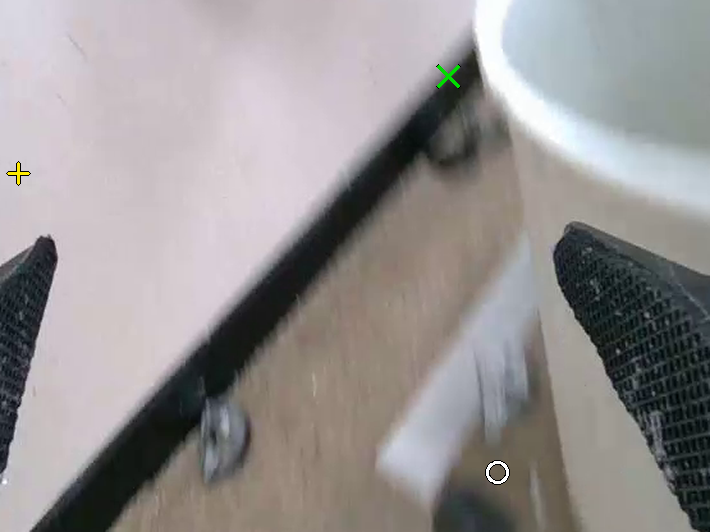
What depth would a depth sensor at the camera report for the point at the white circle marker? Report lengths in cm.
About 51.5 cm
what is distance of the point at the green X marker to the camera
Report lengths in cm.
About 76.6 cm
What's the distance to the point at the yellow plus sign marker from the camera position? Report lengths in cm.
About 41.4 cm
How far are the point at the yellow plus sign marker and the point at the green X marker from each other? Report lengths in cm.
About 51.4 cm
